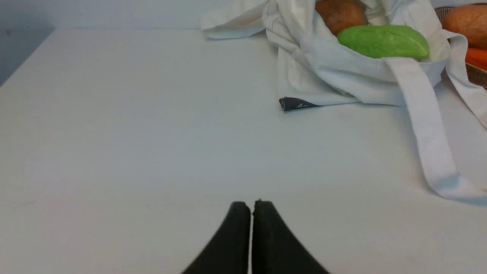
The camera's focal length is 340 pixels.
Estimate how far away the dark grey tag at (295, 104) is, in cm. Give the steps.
Actual size: about 4.1 cm
Edges: (280, 104), (315, 104)
Size in pixels = 315 - 280 = 35 px
Depth = focal length * actual size / size in pixels = 340 * 4.1 / 35 = 39.8 cm
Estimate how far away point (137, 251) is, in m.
0.259
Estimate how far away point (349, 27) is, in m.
0.451
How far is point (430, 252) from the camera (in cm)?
26.1
